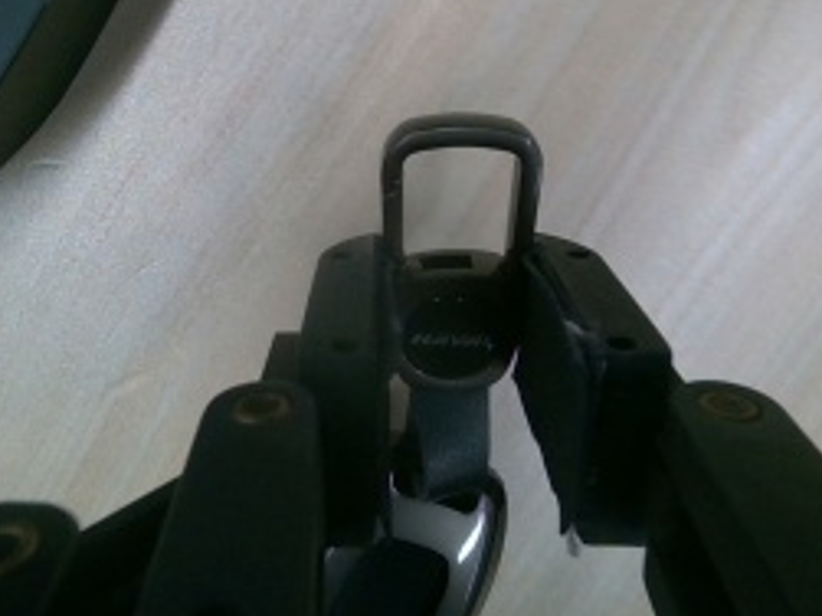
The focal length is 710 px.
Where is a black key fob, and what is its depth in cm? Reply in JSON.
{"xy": [450, 289], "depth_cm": 9.0}
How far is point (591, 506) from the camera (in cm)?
7.7
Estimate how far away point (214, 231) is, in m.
0.133
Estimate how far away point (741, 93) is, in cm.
13.8
